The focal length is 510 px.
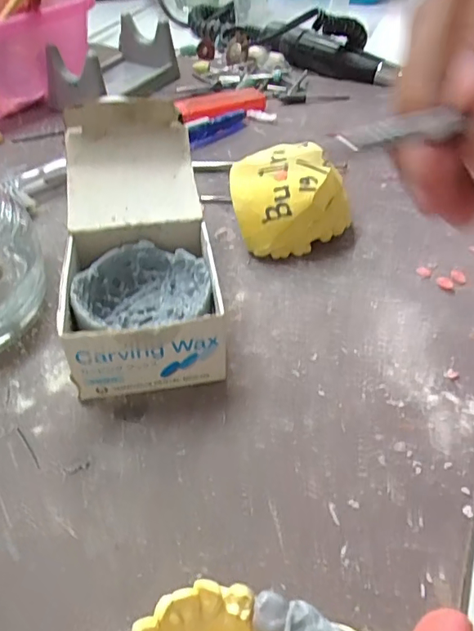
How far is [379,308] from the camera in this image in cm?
21.7

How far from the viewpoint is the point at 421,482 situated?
0.541 feet

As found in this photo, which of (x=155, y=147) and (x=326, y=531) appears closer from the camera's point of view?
(x=326, y=531)

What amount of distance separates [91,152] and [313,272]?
11.1cm

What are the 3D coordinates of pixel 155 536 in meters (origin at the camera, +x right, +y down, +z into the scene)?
(-0.024, 0.065, 0.150)

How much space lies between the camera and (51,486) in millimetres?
158

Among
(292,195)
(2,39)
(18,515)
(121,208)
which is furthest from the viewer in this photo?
(2,39)

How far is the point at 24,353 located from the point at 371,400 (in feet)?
0.435

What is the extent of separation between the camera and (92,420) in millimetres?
176

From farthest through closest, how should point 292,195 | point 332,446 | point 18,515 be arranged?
point 292,195 > point 332,446 > point 18,515

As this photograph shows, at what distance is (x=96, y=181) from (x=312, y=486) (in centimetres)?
14.2

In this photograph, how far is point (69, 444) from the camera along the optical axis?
16.9cm

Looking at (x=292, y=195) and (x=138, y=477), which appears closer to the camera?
(x=138, y=477)

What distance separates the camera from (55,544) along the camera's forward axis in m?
0.148

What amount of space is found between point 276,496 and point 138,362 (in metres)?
0.061

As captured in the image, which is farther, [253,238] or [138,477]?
[253,238]

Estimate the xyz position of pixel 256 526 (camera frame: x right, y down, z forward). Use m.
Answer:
(0.005, 0.063, 0.154)

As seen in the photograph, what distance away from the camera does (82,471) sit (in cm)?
16.3

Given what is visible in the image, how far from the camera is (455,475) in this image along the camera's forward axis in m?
0.167

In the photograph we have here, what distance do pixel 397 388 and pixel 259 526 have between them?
2.85 inches

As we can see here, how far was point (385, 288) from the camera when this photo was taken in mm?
226

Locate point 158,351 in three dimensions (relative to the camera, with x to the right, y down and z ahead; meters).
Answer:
(-0.026, 0.012, 0.168)
